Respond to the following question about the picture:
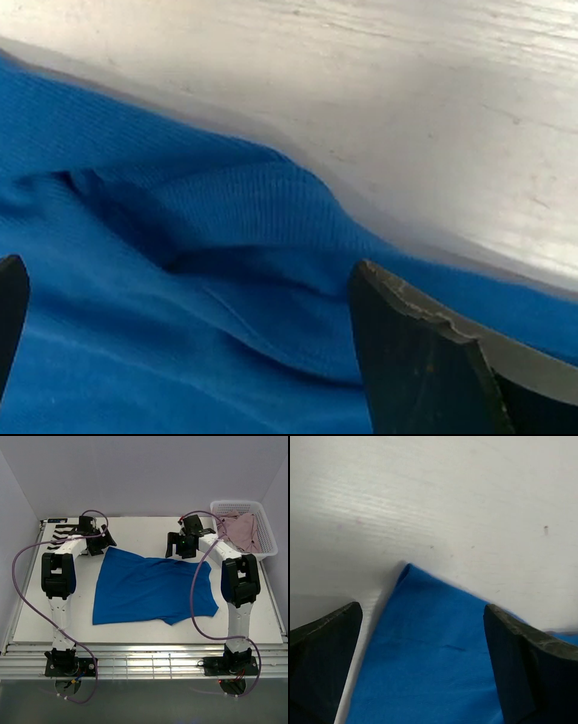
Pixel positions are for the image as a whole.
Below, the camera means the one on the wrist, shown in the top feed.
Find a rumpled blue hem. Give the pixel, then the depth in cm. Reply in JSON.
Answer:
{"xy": [227, 215], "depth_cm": 19.0}

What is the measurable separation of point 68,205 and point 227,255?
0.180 ft

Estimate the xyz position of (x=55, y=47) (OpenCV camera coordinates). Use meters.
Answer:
(-0.076, -0.056, 0.189)

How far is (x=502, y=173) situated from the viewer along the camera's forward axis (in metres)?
0.177

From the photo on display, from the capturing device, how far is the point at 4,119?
188 mm

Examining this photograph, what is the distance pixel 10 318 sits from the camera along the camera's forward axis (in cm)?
13.2

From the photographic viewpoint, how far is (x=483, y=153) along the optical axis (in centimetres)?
17.6

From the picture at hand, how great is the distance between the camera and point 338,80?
0.579 feet

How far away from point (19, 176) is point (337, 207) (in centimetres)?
10.5

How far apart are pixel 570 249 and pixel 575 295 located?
0.015 metres

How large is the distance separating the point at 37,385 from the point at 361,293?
0.527 ft

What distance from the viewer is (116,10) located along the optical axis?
18.1cm

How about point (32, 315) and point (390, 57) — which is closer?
point (390, 57)

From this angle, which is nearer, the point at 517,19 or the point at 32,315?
the point at 517,19

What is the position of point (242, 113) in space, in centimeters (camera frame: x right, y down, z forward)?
(-1.5, -3.2, 18.5)

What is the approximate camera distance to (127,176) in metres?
0.194

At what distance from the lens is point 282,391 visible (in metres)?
0.193

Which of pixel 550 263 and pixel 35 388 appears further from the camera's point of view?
pixel 35 388
